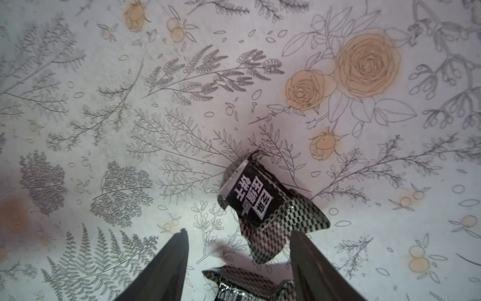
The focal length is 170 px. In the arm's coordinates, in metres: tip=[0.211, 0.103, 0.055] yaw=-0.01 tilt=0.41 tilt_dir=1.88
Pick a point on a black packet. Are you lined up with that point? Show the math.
Black packet: pixel (243, 285)
Going straight down, the gripper lands at: (242, 221)
Offset right in the image: about 0.000 m
Offset up in the image: about -0.049 m
Image right, in the arm's axes = (cos(yaw), sin(yaw)) = (cos(-0.01), sin(-0.01)) = (1.000, -0.010)
Image up, in the arm's axes = (-sin(yaw), cos(yaw)) = (0.010, 1.000)
Move = offset right * image right + offset up * image up = 0.000 * (1.000, -0.010) + (-0.049) * (0.010, 1.000) = (0.000, -0.049) m
Goal = tip + move = (0.211, 0.103) + (0.000, -0.049) = (0.211, 0.054) m
Length of the move = sqrt(0.000^2 + (-0.049)^2) = 0.049 m
Lined up (within 0.02 m)? 0.049 >= 0.02, so no
